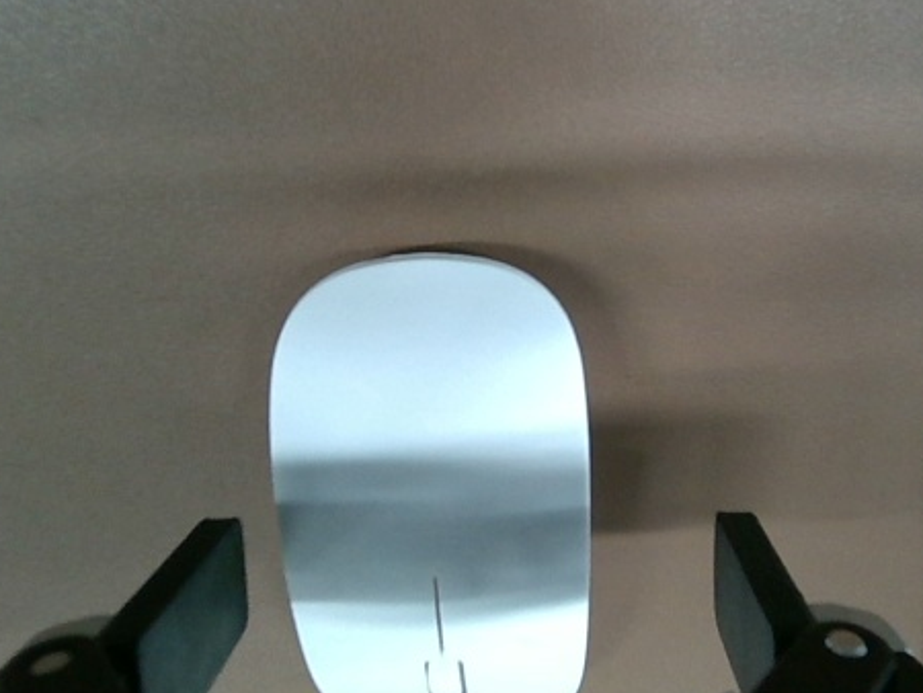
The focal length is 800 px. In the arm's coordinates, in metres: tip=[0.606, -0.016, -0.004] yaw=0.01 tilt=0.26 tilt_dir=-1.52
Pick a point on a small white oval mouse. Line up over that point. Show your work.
Small white oval mouse: at (433, 452)
Where the gripper would land: (483, 530)
Error right in the picture ≈ -0.008 m
Error up in the picture ≈ 0.026 m
Picture right, in the arm's axes = (cos(yaw), sin(yaw)) = (cos(0.01), sin(0.01)) = (1.000, 0.010)
Picture up, in the arm's axes = (-sin(yaw), cos(yaw)) = (-0.010, 1.000)
Move = error right · picture right + error up · picture up = -0.008 · (1.000, 0.010) + 0.026 · (-0.010, 1.000) = (-0.008, 0.026) m
New position = tip + move = (0.606, -0.016) + (-0.008, 0.026) = (0.598, 0.010) m
Distance to move = √((-0.008)² + 0.026²) = 0.027 m
Lined up already (within 0.02 m)? 0.027 ≥ 0.02, so no
